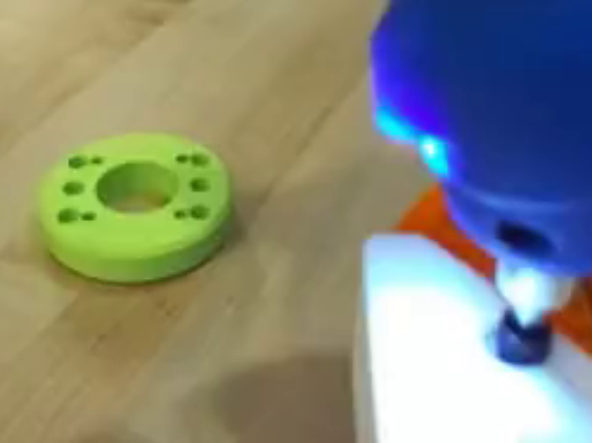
In camera coordinates, the green disc has a depth of 415 millimeters.
The real-world width of the green disc is close to 85 millimeters.
